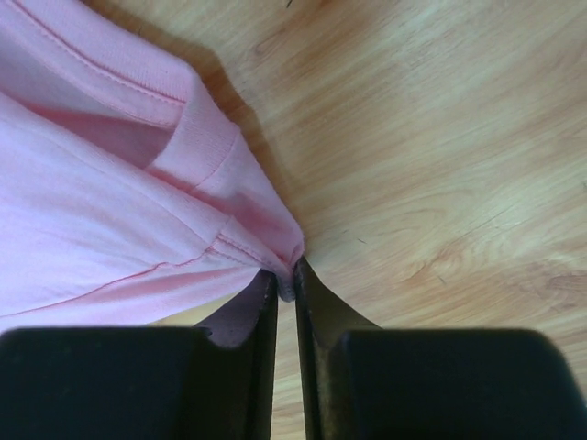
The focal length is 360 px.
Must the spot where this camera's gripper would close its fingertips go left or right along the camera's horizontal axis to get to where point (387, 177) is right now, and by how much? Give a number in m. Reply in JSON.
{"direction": "right", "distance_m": 0.034}

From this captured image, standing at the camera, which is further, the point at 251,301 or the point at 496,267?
the point at 496,267

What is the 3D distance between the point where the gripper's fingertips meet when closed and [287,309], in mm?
32

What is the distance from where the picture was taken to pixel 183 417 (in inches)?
1.32

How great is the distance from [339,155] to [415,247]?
0.166ft

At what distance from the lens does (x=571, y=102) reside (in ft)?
0.324

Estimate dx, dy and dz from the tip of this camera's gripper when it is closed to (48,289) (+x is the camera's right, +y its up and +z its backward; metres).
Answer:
(-0.109, -0.012, -0.011)

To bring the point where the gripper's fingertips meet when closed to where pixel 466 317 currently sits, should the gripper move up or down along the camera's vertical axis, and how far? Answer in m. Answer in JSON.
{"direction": "down", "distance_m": 0.026}

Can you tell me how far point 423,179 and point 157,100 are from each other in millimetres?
88

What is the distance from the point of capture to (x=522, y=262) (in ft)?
0.454

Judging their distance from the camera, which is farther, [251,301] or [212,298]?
[212,298]

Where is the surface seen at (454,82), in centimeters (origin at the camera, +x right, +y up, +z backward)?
(4.6, 3.8, -9.8)

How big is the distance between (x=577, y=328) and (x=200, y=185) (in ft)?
0.584

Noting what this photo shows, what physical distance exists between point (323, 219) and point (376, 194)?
0.022m

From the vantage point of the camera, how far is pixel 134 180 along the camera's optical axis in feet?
0.390

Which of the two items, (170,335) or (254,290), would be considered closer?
(170,335)

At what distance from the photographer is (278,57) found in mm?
98

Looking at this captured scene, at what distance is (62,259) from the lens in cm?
14.6

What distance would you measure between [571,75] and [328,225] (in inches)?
3.32

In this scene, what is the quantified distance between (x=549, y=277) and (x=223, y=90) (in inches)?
5.68

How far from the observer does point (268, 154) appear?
0.118 m

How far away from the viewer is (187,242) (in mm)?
133

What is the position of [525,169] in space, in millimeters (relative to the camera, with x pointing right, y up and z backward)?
(76, 16, -113)

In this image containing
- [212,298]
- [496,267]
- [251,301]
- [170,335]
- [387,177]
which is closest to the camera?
[170,335]

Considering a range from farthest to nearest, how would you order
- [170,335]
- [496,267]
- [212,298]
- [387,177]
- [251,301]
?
[212,298] → [496,267] → [387,177] → [251,301] → [170,335]

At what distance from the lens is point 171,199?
122mm

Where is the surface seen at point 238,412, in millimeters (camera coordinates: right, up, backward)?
(-9, -33, -59)
